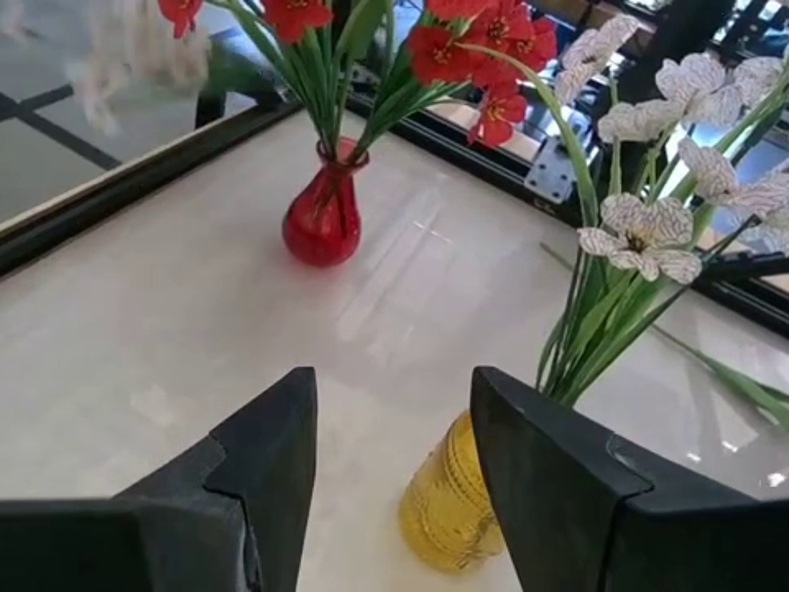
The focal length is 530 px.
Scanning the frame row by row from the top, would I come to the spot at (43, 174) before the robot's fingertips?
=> Yes.
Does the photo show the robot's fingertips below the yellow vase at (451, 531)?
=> No.
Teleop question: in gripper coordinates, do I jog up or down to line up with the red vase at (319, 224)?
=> It's down in the gripper's frame.
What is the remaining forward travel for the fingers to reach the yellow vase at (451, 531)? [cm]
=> About 13.3 cm.
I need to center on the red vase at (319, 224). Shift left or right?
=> left
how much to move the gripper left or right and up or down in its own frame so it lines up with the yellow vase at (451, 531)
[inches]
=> Move 1.9 in right and 6.4 in down.
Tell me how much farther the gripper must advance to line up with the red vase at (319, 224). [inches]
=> I'd say 13.6 in.
